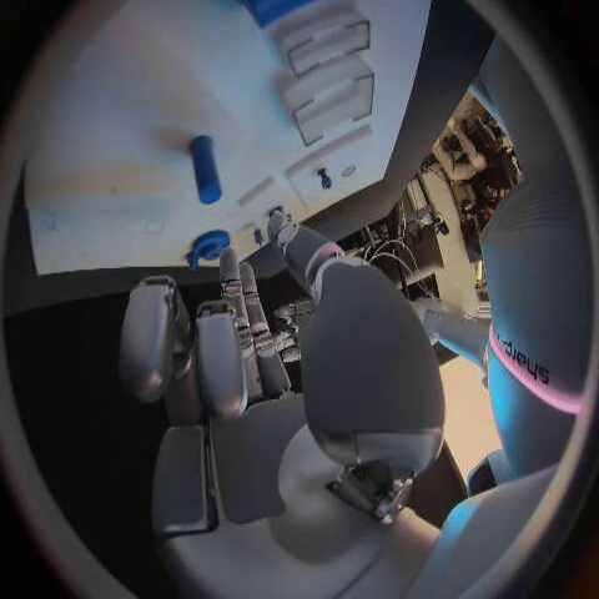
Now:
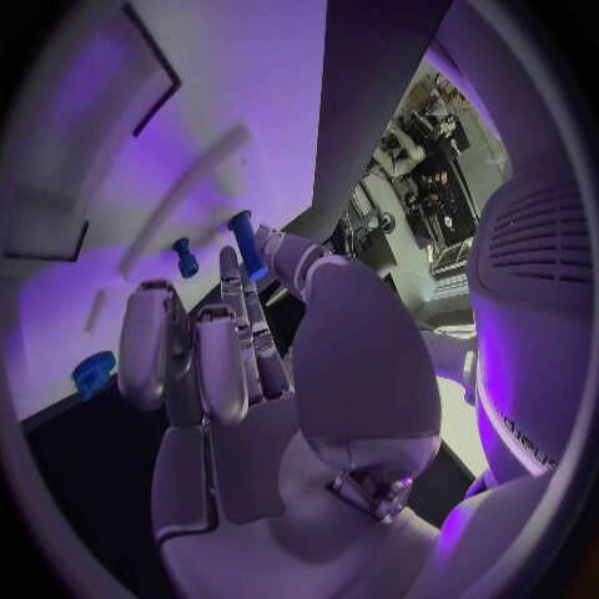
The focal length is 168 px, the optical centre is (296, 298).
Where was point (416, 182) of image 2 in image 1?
[474, 191]
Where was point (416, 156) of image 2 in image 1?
[477, 163]
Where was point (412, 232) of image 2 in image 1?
[464, 242]
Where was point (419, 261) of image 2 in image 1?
[467, 274]
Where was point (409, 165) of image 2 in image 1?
[470, 171]
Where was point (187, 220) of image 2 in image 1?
[331, 160]
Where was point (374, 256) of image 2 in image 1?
[423, 253]
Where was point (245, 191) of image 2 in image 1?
[356, 156]
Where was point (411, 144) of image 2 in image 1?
[472, 149]
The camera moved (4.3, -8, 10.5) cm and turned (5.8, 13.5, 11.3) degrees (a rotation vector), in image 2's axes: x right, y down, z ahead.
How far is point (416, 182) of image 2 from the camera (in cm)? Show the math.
Same point in image 1: (474, 191)
Lens distortion: too large to triangulate
Estimated depth ≈ 197.7 cm
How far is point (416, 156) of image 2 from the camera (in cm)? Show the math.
Same point in image 1: (477, 163)
Lens distortion: too large to triangulate
Estimated depth ≈ 154.8 cm
